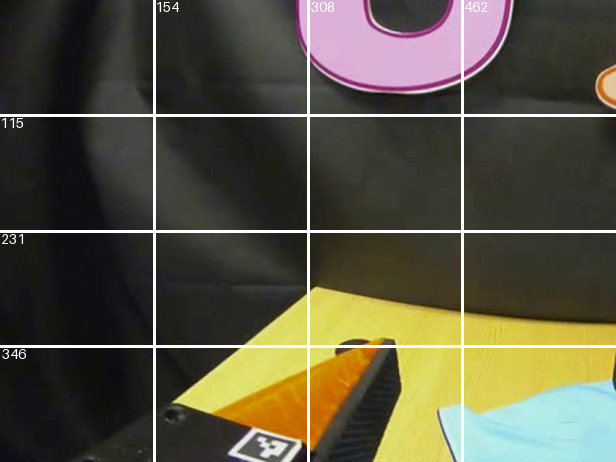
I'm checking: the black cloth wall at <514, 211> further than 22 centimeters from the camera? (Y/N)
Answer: Y
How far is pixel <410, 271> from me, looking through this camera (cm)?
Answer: 54.4 centimeters
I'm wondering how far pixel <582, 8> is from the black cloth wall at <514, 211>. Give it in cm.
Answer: 26.5 centimeters
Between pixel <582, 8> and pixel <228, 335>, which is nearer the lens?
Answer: pixel <582, 8>
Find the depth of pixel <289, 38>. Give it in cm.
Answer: 48.5 centimeters
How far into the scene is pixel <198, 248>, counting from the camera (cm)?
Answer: 67.9 centimeters
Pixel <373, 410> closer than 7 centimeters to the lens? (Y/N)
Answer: N
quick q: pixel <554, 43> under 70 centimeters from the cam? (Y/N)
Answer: Y
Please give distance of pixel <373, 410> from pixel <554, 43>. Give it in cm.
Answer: 41.0 centimeters
